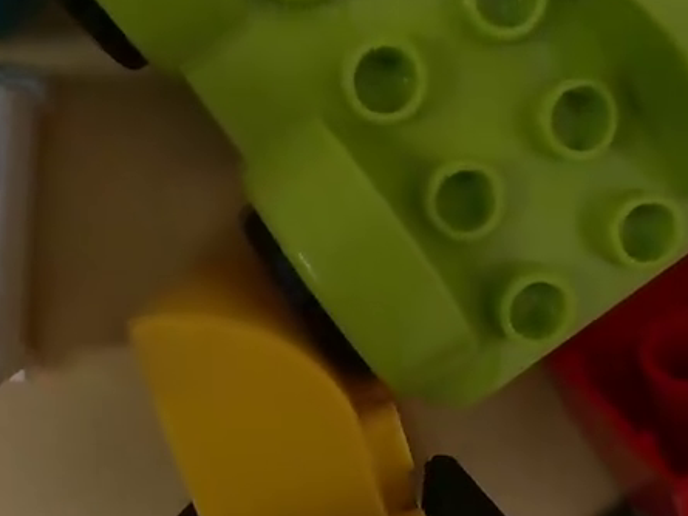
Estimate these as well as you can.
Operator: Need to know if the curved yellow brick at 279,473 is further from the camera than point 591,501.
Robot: nope
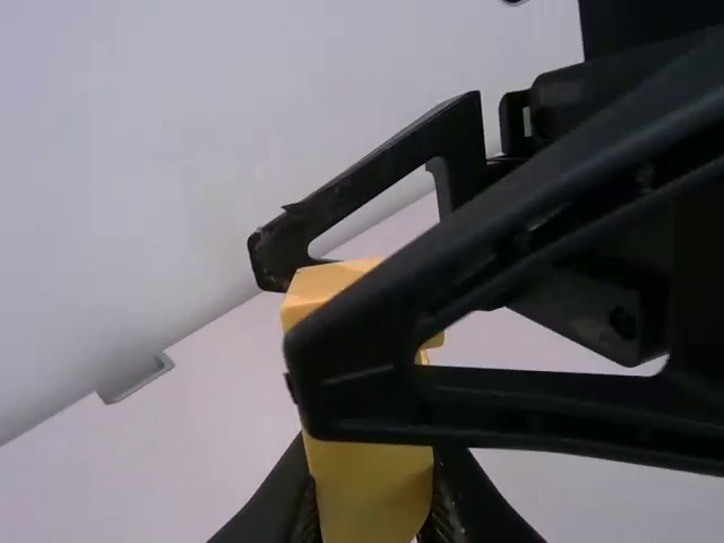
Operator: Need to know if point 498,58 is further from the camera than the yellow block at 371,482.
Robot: yep
